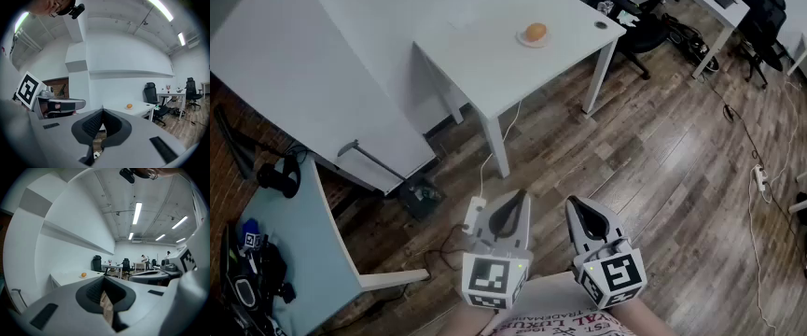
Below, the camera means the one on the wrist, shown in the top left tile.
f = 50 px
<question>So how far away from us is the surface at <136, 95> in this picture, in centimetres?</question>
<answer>Approximately 112.8 cm.</answer>
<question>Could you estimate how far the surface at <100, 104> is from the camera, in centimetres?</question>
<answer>Approximately 101.1 cm.</answer>
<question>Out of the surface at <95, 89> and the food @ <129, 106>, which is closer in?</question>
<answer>The food @ <129, 106>.</answer>
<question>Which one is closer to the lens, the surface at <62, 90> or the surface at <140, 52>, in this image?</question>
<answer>The surface at <62, 90>.</answer>
